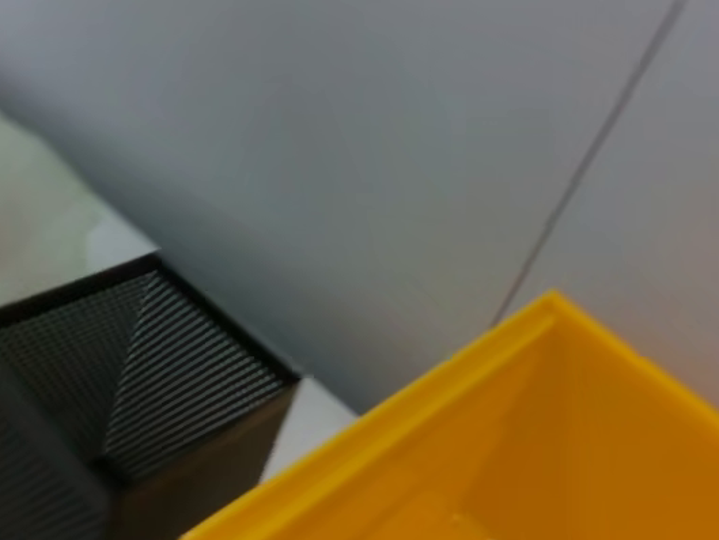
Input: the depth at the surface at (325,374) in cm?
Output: 45.3 cm.
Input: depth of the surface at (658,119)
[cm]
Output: 31.1 cm.
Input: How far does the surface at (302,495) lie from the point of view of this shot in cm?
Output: 22.4 cm.
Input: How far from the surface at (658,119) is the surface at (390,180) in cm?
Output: 12.6 cm.
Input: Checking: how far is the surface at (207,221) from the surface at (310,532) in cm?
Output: 26.2 cm.
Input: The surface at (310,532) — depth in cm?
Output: 23.8 cm.
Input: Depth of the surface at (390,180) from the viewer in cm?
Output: 38.6 cm.
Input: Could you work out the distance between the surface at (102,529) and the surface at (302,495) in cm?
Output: 5.2 cm.
